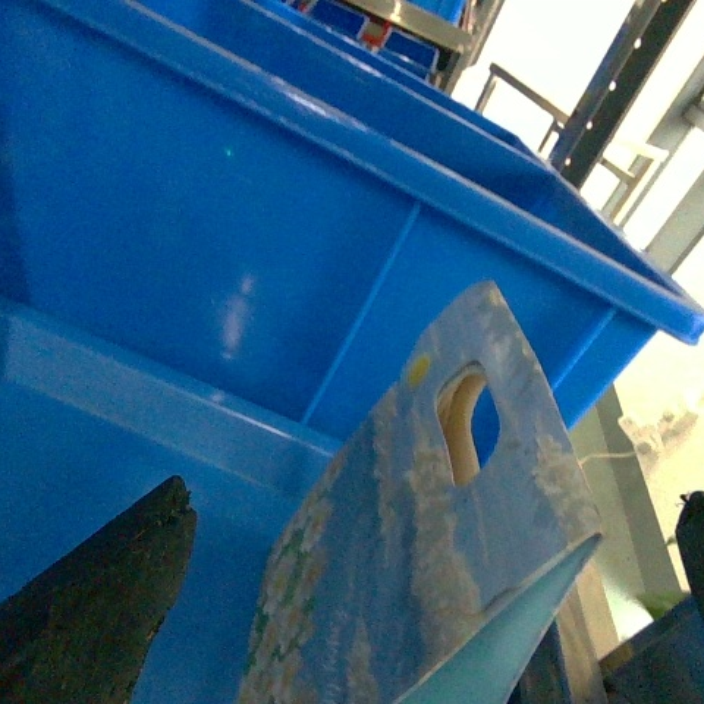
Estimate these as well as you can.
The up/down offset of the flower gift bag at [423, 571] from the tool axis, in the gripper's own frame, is 4.1 cm down.
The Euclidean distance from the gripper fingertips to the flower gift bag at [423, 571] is 4.6 cm.
